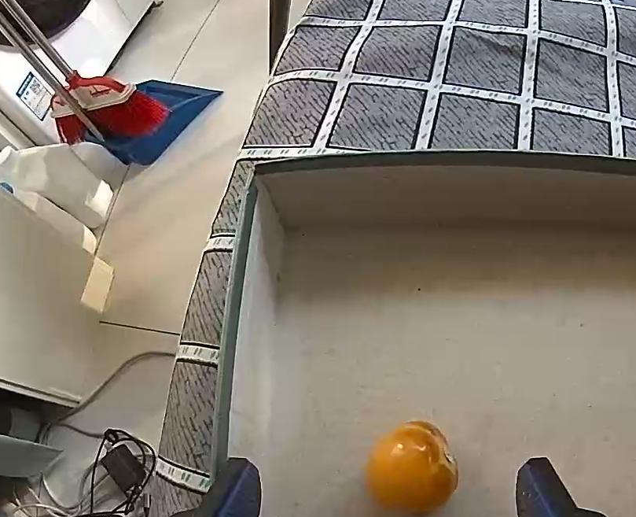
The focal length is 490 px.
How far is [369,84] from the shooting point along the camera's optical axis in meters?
0.204

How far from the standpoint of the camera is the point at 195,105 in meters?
1.012

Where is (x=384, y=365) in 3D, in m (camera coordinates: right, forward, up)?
(0.021, 0.149, -0.034)

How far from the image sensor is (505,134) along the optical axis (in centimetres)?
18.1

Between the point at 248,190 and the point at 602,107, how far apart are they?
0.152 meters

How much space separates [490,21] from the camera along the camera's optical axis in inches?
8.11

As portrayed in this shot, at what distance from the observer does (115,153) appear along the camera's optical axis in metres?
0.994

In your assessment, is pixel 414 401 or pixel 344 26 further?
pixel 344 26

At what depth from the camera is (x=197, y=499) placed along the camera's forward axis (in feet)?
0.473

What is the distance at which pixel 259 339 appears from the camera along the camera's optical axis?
5.81 inches

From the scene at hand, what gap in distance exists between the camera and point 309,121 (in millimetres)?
202

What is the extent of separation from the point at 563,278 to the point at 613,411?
0.156ft

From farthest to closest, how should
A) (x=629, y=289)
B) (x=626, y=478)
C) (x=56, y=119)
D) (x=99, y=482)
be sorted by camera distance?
(x=56, y=119) > (x=99, y=482) > (x=629, y=289) > (x=626, y=478)

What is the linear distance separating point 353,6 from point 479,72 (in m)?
0.080

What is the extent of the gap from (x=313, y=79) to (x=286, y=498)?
0.562 feet

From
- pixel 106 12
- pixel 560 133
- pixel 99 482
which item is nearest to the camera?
pixel 560 133

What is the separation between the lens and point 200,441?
15.4 cm

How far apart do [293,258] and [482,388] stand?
7.8cm

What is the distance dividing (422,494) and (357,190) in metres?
0.094

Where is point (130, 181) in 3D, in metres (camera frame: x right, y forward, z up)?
(-0.407, 0.991, 0.176)

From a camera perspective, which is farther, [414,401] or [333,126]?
[333,126]

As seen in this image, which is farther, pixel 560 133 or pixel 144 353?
pixel 144 353

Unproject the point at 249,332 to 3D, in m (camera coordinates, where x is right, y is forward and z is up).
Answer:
(-0.020, 0.140, -0.021)
